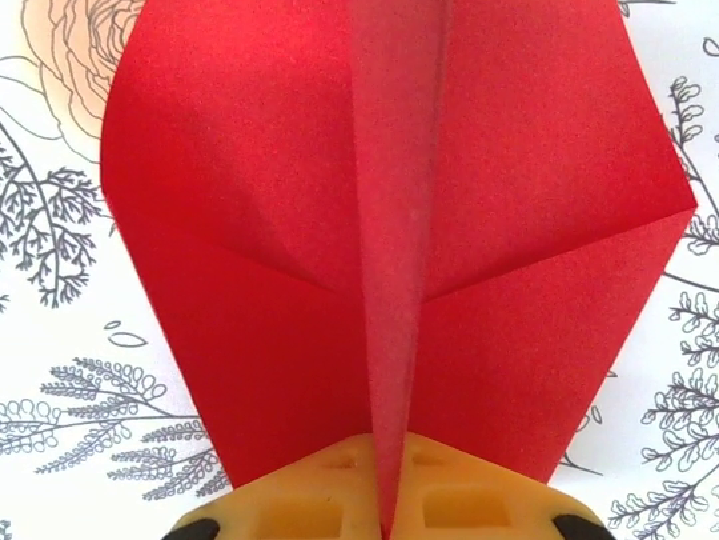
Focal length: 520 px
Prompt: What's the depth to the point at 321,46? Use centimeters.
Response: 8

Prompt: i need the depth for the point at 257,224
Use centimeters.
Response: 9

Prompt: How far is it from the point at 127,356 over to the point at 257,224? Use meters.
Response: 0.03

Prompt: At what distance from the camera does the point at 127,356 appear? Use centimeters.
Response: 9

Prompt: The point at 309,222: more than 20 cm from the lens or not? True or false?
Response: False

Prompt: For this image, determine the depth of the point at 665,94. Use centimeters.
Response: 9

